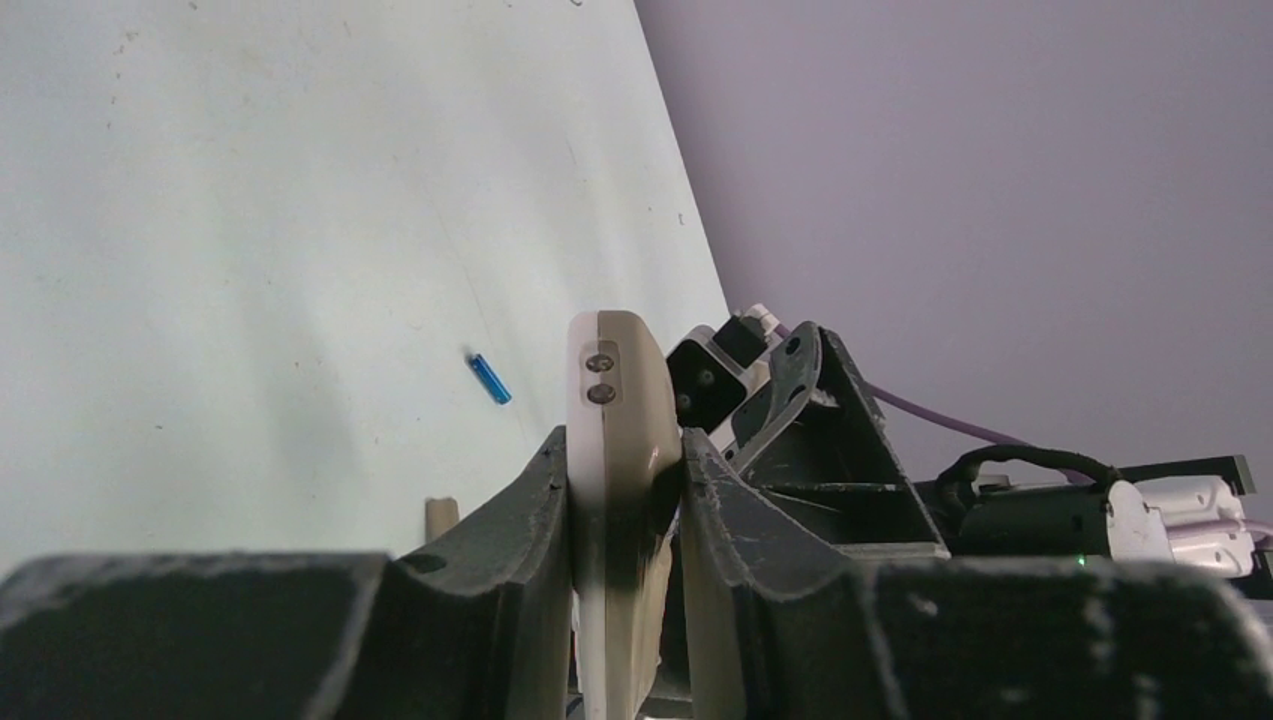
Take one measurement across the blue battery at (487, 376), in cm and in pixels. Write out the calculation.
Real size ≈ 4.4 cm
Endpoints: (472, 355), (506, 403)
Apparent size = √((506 − 472)² + (403 − 355)²) = 59 px
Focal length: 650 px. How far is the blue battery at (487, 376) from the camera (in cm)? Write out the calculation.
Depth = focal length × real size / apparent size = 650 × 4.4 / 59 = 48.5 cm
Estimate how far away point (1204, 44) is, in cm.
61.1
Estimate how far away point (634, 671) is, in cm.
12.1
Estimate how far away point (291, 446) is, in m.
0.364
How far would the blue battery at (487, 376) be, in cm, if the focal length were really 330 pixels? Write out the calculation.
Depth = focal length × real size / apparent size = 330 × 4.4 / 59 = 24.6 cm
